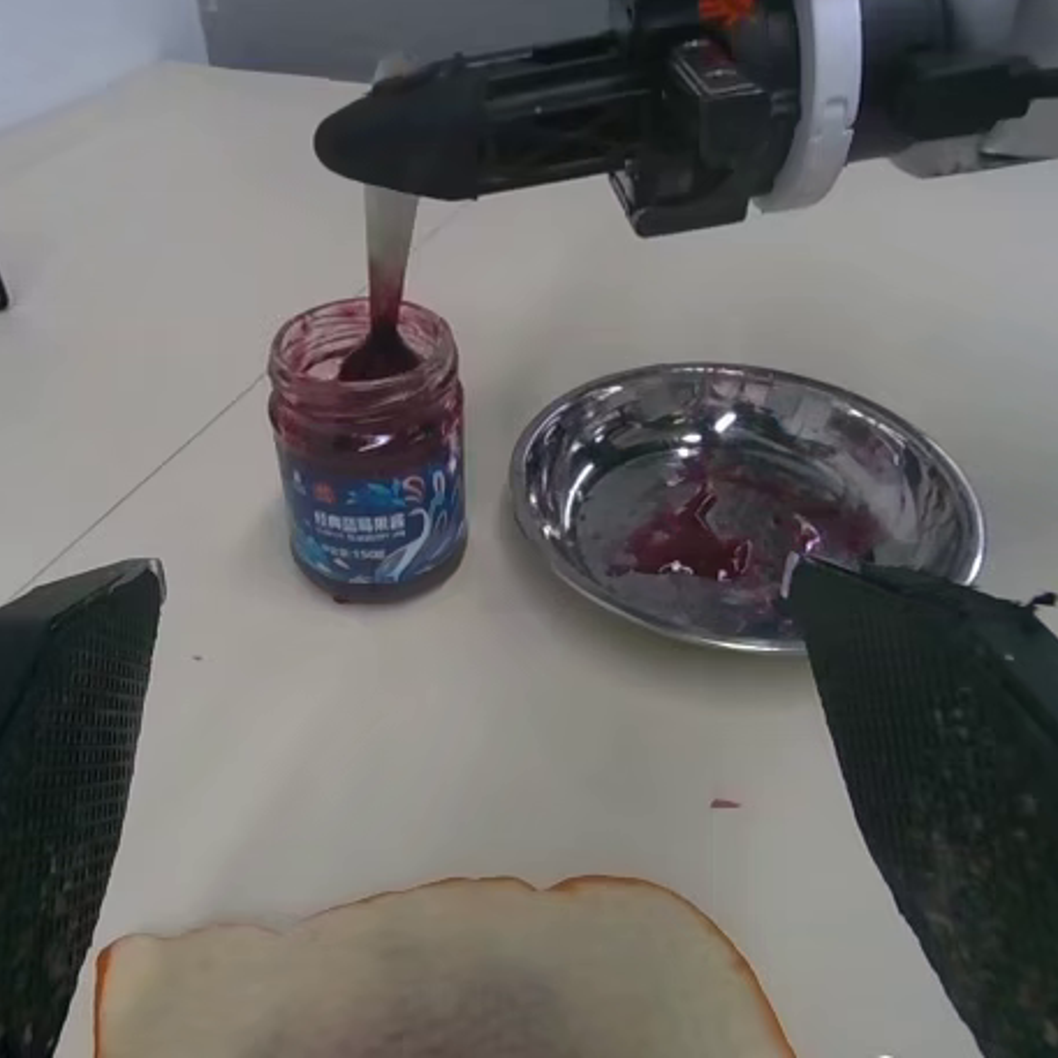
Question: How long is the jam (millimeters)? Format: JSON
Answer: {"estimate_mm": 88}

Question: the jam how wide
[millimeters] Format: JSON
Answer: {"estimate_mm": 52}

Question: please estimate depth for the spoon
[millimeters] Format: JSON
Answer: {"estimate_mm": 245}

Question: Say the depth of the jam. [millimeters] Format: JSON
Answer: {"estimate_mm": 234}

